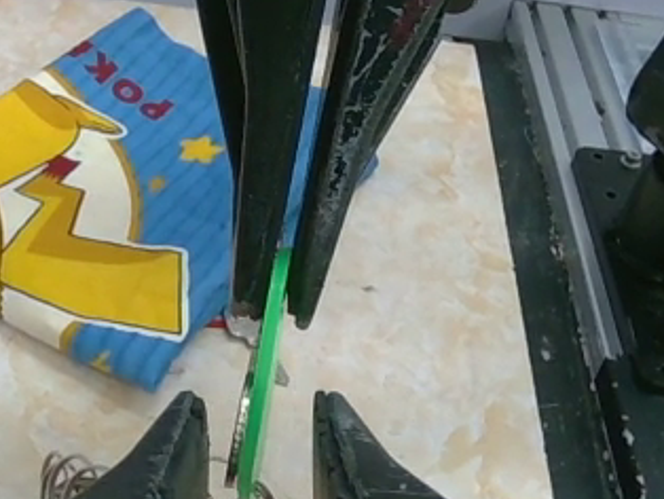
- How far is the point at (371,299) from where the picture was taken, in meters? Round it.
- Approximately 0.45 m.
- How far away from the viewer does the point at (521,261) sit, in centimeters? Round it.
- Approximately 52 cm.
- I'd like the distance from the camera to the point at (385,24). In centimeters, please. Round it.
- Approximately 13 cm.
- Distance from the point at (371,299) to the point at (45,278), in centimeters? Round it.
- Approximately 17 cm.
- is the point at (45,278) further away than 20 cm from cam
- Yes.
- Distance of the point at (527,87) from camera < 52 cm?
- No.
